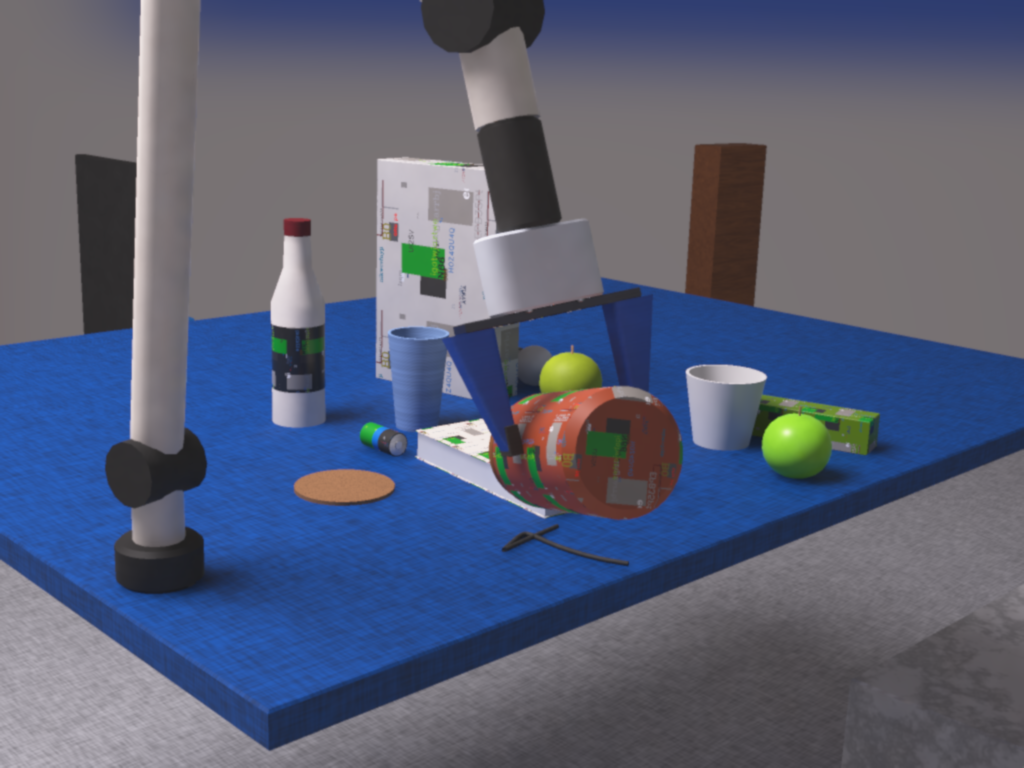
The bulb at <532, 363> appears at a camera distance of 5.4 feet.
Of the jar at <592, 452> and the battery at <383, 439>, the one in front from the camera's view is the jar.
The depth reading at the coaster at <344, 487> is 4.1 feet.
